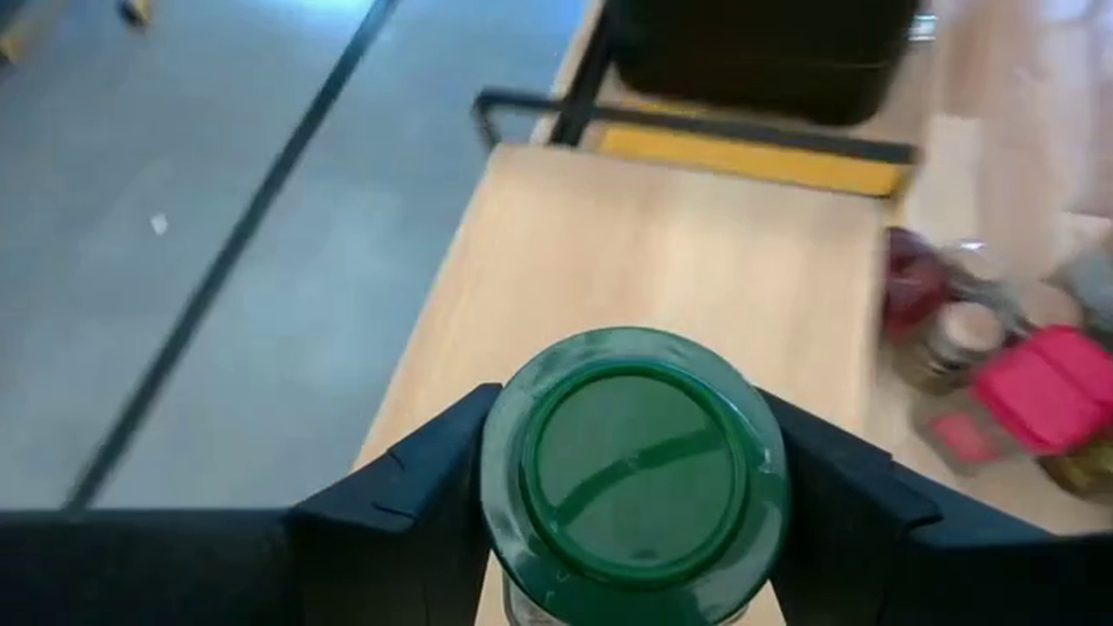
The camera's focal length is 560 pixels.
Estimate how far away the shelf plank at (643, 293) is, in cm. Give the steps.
True span ≈ 20.8 cm
Opposite edges: (423, 308), (878, 278)
Apparent span = √((878 − 423)² + (308 − 278)²) = 456 px
Distance = focal length × true span / apparent span = 560 × 20.8 / 456 = 25.5 cm
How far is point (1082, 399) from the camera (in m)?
0.273
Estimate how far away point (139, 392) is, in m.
1.356
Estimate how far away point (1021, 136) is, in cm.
43.1
